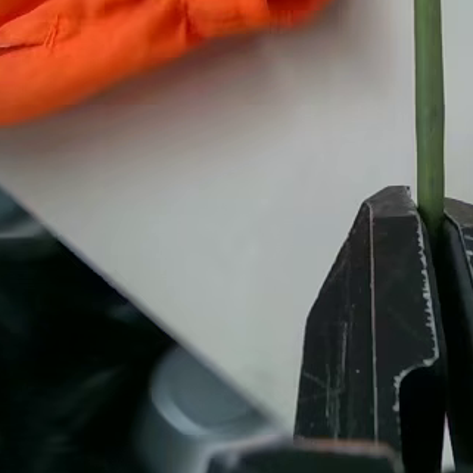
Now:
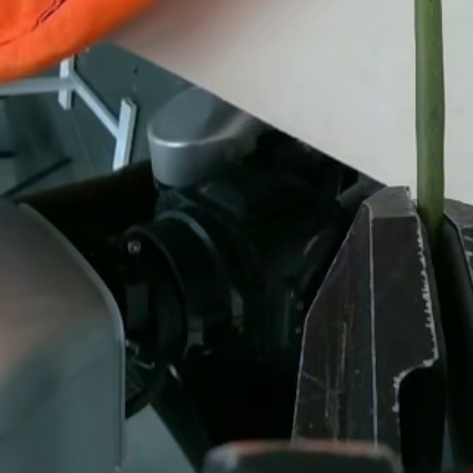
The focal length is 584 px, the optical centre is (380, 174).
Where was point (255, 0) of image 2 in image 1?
[134, 157]
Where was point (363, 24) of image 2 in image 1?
[241, 217]
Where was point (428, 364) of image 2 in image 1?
on the gripper
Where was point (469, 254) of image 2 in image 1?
on the gripper
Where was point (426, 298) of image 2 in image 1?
on the gripper
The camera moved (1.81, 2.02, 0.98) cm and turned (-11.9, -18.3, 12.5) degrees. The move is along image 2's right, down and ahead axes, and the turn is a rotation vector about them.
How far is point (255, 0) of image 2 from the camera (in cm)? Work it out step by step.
Match in image 1: (134, 157)
Lens distortion: small
With the camera's turn undone = (134, 157) rotated by (11.9, 18.3, -12.5) degrees = (319, 71)
Shift in y = 71 - 0 = 71 px
Pixels from centre = 71 - 174 = -103 px
Depth = (focal length * move down - pixels from centre * move ahead) / shift = (584 * 2.02 - (-103) * 0.98) / 71 = (1179.68 - (-100.94)) / 71 = 1280.62 / 71 = 18.0 cm
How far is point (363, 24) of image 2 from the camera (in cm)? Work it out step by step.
Match in image 1: (241, 217)
Lens distortion: small
With the camera's turn undone = (241, 217) rotated by (11.9, 18.3, -12.5) degrees = (428, 104)
Shift in y = 104 - 24 = 80 px
Pixels from centre = 104 - 174 = -70 px
Depth = (focal length * move down - pixels from centre * move ahead) / shift = (584 * 2.02 - (-70) * 0.98) / 80 = (1179.68 - (-68.6)) / 80 = 1248.28 / 80 = 15.6 cm
